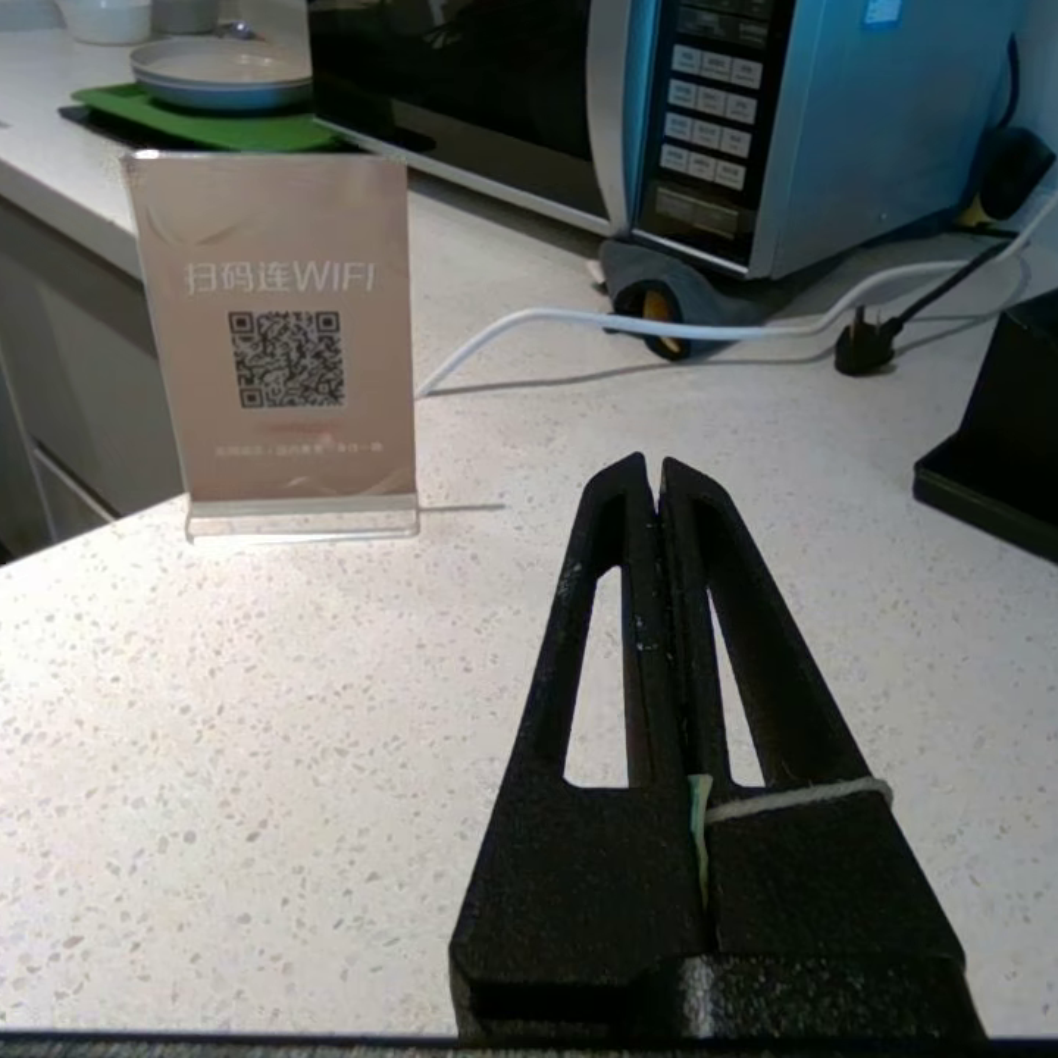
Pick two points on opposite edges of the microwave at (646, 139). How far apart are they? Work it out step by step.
True span ≈ 51.6 cm
Endpoints: (350, 139), (979, 139)
Span in the image = 979 - 350 = 629 px
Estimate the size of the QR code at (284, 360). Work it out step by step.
True span ≈ 4.3 cm
Endpoints: (234, 360), (343, 360)
Span in the image = 343 - 234 = 109 px
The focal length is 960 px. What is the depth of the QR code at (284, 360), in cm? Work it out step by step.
Depth = focal length * true span / span in the image = 960 * 4.3 / 109 = 37.9 cm
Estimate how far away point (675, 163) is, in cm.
61.5
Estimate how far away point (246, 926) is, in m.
0.276
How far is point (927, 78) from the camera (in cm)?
66.8
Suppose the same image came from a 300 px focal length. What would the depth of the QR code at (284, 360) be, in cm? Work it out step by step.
Depth = focal length * true span / span in the image = 300 * 4.3 / 109 = 11.8 cm
